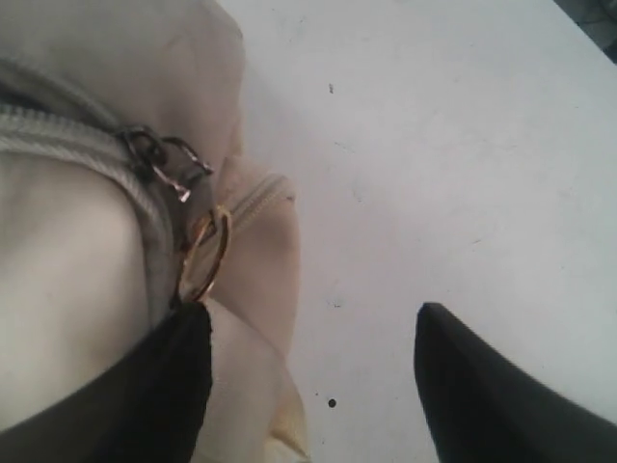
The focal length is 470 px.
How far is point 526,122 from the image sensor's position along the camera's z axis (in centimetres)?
37.3

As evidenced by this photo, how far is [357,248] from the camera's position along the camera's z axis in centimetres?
27.9

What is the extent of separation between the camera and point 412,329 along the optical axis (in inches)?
10.75

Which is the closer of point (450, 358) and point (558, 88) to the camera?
point (450, 358)

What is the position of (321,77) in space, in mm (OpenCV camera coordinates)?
(10, -87, 314)

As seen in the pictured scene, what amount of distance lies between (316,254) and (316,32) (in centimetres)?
15.7

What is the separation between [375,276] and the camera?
0.277 metres

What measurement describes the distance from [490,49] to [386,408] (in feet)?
0.958

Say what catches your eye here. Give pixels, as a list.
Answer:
- gold ring (203,253)

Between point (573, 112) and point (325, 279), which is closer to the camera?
point (325, 279)

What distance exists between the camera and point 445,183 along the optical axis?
321 mm

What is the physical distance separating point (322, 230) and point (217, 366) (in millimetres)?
143

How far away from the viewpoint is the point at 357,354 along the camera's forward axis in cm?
25.4

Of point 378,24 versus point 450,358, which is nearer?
point 450,358

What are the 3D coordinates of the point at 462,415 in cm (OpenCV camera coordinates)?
(2.9, 3.8, 8.9)

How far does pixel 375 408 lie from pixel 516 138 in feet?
0.754

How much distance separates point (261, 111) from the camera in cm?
28.7

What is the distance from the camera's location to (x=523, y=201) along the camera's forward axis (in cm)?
34.1
